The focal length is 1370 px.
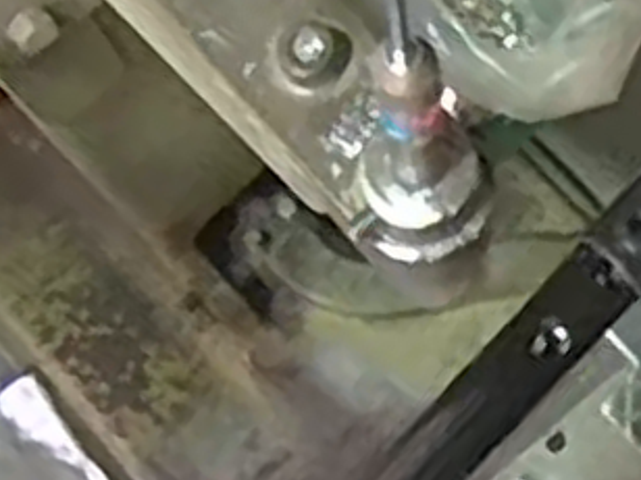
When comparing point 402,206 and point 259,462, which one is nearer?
point 402,206

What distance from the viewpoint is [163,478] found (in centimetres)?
114.9

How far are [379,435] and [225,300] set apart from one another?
193 millimetres

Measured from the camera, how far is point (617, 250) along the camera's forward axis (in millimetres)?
284

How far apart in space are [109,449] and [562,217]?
17.24 inches

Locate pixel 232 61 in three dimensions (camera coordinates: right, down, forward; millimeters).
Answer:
(-28, -56, 434)

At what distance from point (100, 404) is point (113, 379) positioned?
0.023m

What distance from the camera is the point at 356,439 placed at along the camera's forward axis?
1.180m

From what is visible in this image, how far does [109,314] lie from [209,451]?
154mm

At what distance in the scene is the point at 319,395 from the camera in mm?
1153

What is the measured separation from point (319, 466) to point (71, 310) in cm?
25.2

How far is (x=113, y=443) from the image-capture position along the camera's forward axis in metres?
1.182

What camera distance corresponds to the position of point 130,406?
3.844 feet

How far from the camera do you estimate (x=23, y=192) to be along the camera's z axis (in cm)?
125.8

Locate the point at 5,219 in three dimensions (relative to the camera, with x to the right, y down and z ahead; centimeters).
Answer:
(-27.7, -1.8, 124.0)

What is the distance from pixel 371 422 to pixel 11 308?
1.065 ft

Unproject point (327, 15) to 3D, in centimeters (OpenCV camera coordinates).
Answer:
(0.2, -7.1, 43.1)

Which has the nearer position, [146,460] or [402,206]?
[402,206]

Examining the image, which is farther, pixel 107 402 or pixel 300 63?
pixel 107 402

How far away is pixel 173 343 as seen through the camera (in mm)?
1201

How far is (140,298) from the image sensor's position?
1217 mm
